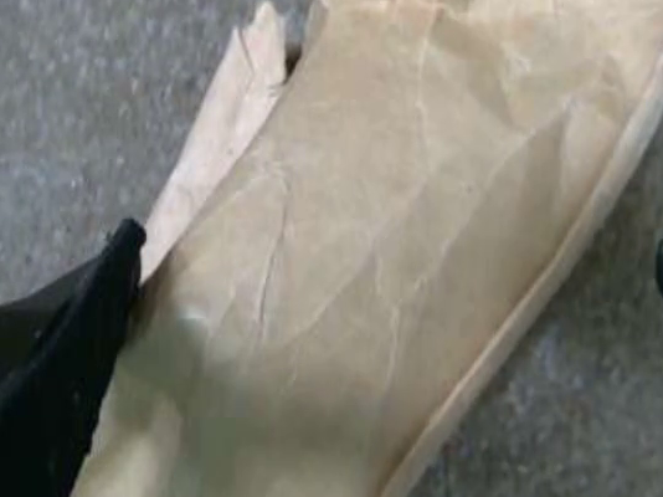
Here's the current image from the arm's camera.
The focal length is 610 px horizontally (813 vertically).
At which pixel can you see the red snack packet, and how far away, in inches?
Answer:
There isn't a red snack packet in this view.
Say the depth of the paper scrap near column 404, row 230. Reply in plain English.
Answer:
Close to 5.0 in.
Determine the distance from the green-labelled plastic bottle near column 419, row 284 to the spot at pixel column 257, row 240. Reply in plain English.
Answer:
I don't see the green-labelled plastic bottle anywhere in the frame.
